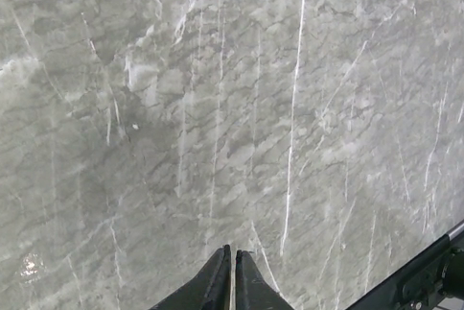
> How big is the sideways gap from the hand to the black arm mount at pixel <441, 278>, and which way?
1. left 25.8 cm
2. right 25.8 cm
2. right 25.8 cm
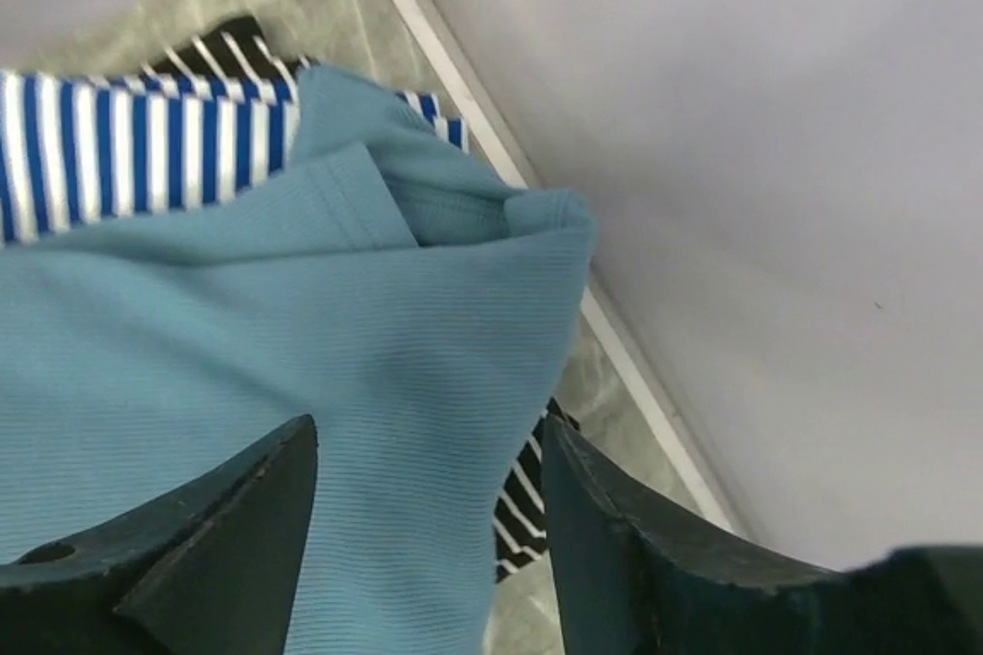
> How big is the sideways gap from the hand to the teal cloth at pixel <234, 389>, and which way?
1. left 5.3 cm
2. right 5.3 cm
1. left 5.3 cm
